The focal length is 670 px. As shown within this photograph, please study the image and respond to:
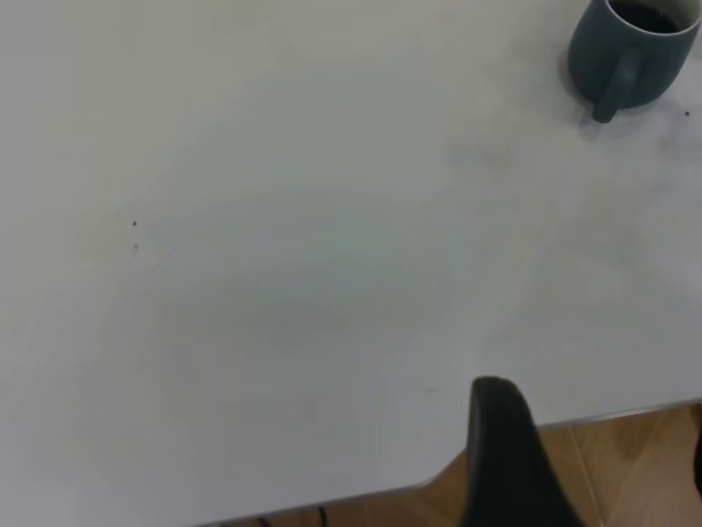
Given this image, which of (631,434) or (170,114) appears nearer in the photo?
(170,114)

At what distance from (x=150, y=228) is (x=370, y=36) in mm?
269

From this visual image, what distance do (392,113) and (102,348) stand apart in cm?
30.7

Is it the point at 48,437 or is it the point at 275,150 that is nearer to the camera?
the point at 48,437

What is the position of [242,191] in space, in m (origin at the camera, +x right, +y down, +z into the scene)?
(-0.095, -0.066, 0.554)

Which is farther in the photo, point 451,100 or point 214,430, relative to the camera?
point 451,100

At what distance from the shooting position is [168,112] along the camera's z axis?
0.586 metres

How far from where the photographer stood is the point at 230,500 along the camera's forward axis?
1.491 ft

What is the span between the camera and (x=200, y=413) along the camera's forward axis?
1.569ft

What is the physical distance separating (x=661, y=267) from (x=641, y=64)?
162mm

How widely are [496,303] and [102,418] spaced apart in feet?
0.981

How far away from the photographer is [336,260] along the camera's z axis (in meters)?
0.530

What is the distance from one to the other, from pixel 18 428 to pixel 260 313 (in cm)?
18.4

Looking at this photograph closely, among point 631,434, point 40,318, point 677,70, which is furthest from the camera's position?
point 631,434

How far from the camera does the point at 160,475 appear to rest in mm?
460

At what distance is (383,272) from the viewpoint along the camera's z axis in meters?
0.526

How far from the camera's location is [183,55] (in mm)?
612

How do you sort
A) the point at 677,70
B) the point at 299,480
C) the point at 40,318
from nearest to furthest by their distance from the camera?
the point at 299,480, the point at 40,318, the point at 677,70

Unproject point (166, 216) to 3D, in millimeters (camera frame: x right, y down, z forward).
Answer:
(-155, -44, 543)

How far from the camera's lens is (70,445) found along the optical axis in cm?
46.7

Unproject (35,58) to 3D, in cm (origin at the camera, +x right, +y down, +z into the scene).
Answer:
(-28.9, -19.1, 60.7)

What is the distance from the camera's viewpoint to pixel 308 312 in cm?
51.1

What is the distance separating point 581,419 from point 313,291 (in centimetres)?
21.7
